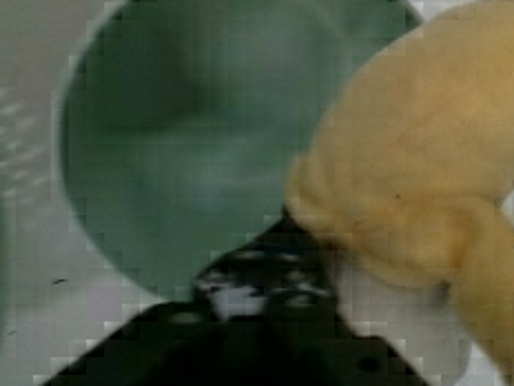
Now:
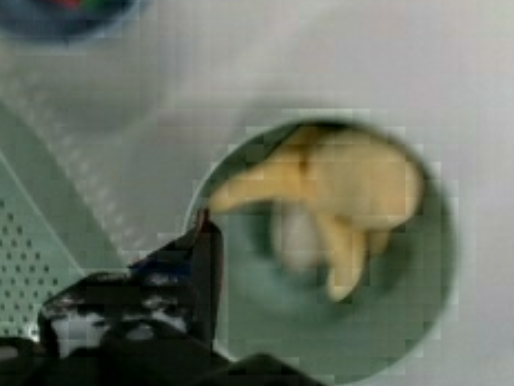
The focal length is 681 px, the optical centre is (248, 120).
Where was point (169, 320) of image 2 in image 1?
on the gripper
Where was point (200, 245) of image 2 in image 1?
on the gripper
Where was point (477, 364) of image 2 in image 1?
out of view
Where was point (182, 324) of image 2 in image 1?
on the gripper
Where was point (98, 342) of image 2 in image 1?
on the gripper
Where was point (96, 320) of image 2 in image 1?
on the gripper
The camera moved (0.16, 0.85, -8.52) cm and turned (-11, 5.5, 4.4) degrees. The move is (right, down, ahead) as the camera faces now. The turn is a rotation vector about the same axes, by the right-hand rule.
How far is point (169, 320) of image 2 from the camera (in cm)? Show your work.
Match in image 1: it moves with the camera, so can't triangulate
Estimated depth ≈ 10.6 cm
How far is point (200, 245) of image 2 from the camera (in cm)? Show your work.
Match in image 1: it moves with the camera, so can't triangulate
Estimated depth ≈ 13.7 cm
